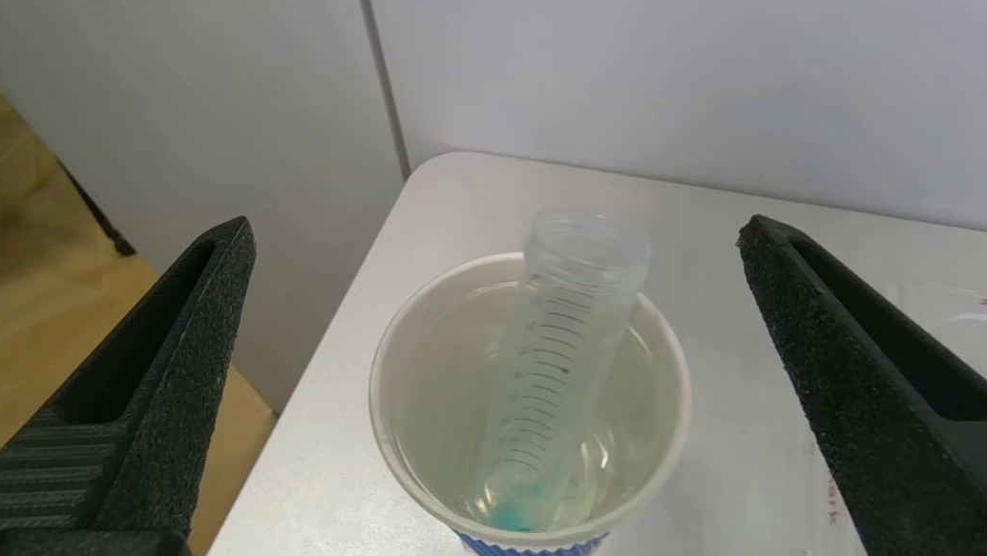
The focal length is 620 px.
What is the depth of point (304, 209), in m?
0.504
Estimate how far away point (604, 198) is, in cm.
32.4
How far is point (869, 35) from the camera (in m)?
0.229
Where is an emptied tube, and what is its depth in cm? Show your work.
Pixel: (553, 373)
Endpoints: (503, 360), (602, 383)
Size in the image = sqrt((602 - 503)**2 + (383 - 360)**2) = 102 px
Physical size ~ 2.9 cm
Depth = focal length * physical size / size in the image = 620 * 2.9 / 102 = 17.6 cm
